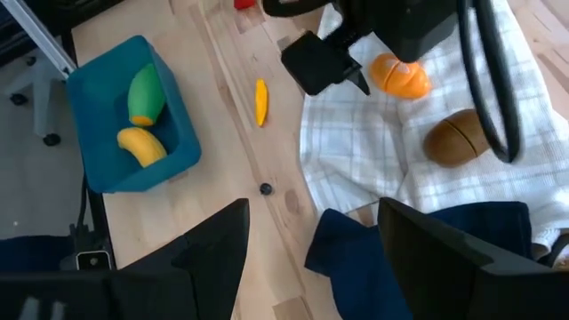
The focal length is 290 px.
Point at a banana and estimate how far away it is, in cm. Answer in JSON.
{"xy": [137, 140], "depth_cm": 37.4}
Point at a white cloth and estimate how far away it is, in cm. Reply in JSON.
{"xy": [364, 163], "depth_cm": 33.5}
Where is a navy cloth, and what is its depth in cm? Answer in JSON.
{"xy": [344, 257], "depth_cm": 27.9}
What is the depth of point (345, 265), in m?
0.276
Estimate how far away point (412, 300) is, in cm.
8.2
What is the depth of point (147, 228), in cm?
37.7
